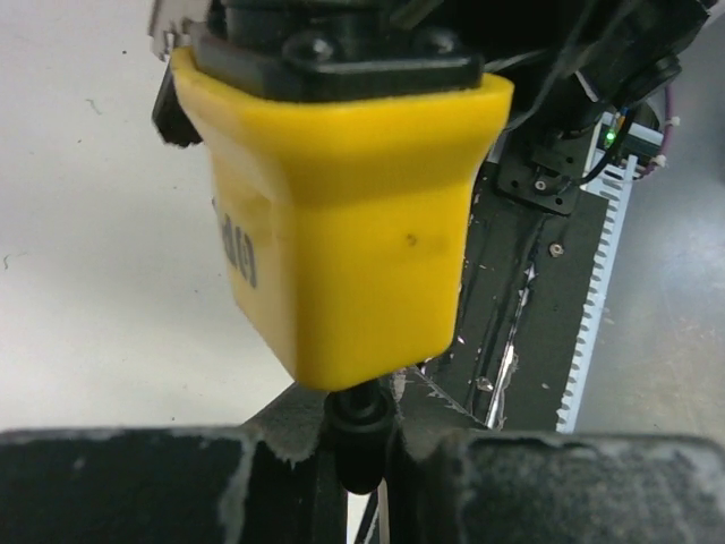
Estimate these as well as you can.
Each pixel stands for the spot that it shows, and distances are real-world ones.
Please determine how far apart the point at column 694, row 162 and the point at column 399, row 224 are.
48.4 cm
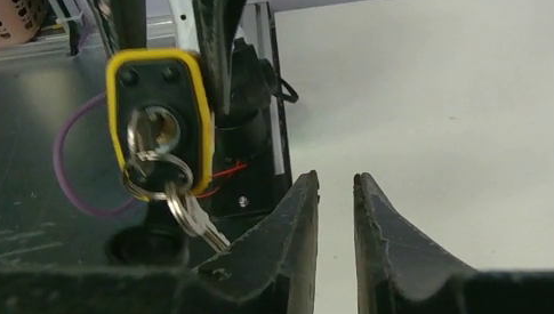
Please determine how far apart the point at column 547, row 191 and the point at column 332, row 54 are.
34.0 cm
